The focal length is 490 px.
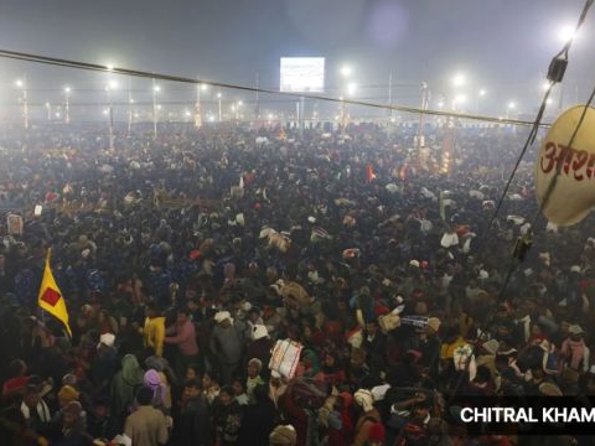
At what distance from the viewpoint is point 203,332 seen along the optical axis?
693 centimetres

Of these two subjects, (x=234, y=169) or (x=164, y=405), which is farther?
(x=234, y=169)

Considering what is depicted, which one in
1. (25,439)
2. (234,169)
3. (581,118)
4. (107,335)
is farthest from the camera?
(234,169)

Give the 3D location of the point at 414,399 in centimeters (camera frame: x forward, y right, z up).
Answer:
(546, 128, -193)

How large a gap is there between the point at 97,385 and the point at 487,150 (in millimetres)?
31046

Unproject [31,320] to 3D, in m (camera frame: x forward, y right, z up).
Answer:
(6.82, -3.74, -1.37)

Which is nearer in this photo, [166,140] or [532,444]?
[532,444]

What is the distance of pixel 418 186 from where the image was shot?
743 inches

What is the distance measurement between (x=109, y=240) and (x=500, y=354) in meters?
8.00

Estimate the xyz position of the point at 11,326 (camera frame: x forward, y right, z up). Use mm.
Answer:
(6795, -4009, -1451)

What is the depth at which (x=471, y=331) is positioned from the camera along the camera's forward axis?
7389 millimetres

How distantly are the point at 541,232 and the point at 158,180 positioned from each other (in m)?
13.4

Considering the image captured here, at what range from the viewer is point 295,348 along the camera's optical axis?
6.24 meters

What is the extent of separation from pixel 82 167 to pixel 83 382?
19.4m

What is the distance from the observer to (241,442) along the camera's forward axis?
206 inches

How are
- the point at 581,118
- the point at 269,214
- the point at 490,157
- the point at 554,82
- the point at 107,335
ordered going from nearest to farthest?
the point at 581,118
the point at 554,82
the point at 107,335
the point at 269,214
the point at 490,157

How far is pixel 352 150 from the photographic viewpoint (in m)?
26.6

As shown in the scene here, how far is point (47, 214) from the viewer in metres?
13.5

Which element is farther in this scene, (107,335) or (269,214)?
(269,214)

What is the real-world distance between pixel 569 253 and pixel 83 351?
386 inches

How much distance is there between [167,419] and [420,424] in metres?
2.72

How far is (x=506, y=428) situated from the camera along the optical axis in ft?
15.8

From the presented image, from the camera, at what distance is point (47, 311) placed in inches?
286
